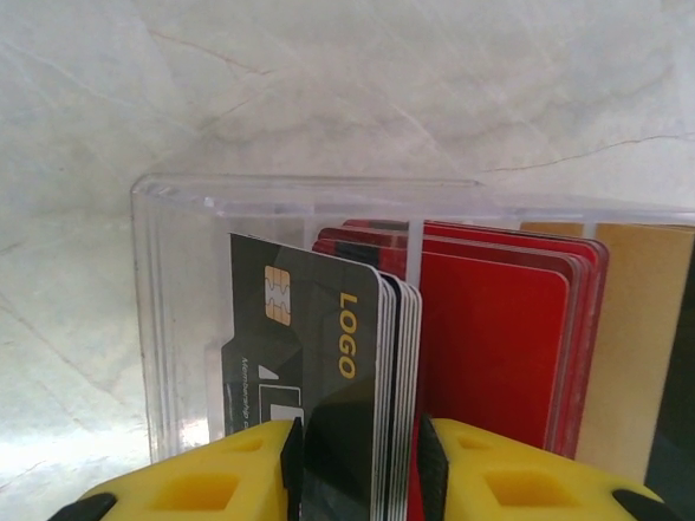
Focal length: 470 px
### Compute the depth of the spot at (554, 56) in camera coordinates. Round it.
It's about 14 centimeters away.

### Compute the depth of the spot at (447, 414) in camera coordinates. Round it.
It's about 10 centimeters away.

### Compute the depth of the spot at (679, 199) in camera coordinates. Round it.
It's about 17 centimeters away.

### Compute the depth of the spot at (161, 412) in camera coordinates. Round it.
It's about 13 centimeters away.

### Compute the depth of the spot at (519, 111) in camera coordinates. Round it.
It's about 14 centimeters away.

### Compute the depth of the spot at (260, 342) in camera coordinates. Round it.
It's about 9 centimeters away.

